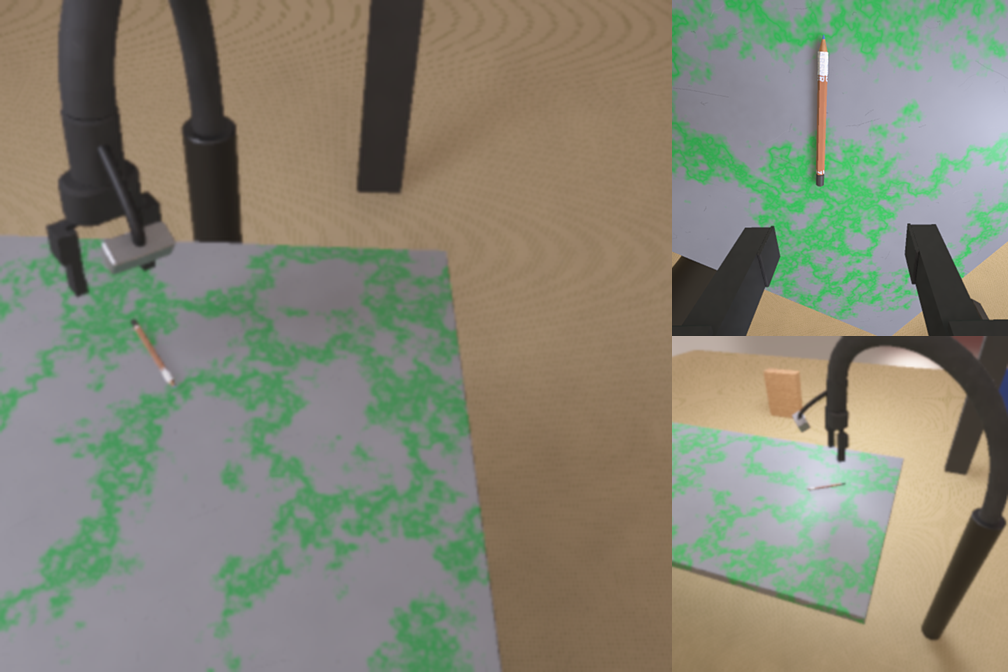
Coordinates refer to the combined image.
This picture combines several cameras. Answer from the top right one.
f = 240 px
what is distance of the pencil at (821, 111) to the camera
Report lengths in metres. Approx. 0.206 metres.
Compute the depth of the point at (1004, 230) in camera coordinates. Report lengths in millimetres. Approx. 268 millimetres.
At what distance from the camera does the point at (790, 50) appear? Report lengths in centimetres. Approx. 19.3 centimetres.
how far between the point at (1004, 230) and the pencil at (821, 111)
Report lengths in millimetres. Approx. 249 millimetres.
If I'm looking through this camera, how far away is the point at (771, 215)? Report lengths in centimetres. Approx. 26.0 centimetres.
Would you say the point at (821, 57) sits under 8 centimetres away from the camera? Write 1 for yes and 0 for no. 0
